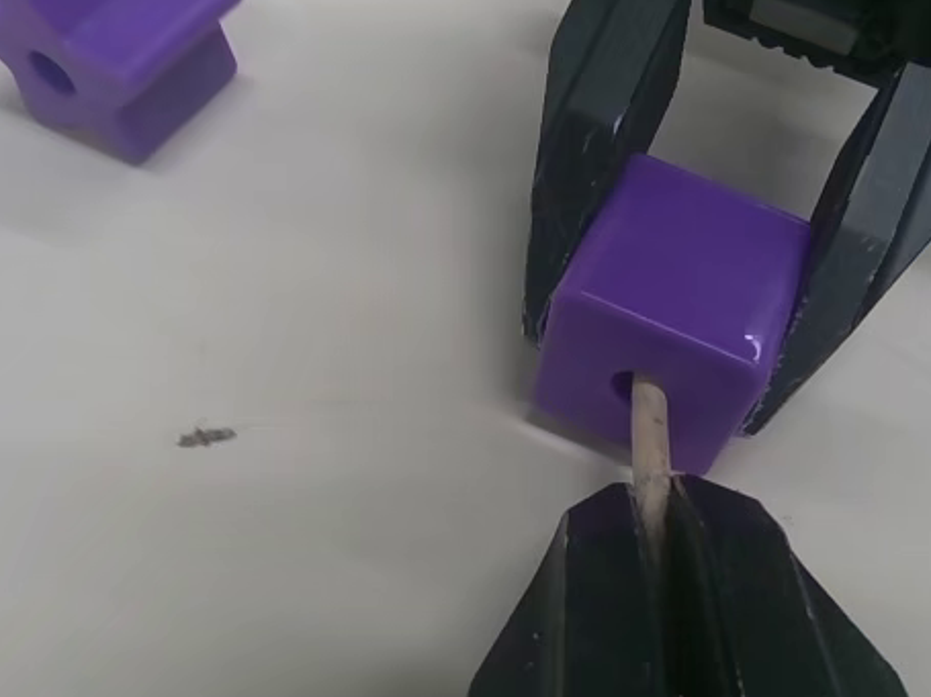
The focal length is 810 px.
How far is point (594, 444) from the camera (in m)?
0.12
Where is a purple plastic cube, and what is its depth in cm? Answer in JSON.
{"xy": [678, 295], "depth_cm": 10.4}
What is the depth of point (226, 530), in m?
0.11
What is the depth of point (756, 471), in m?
0.13
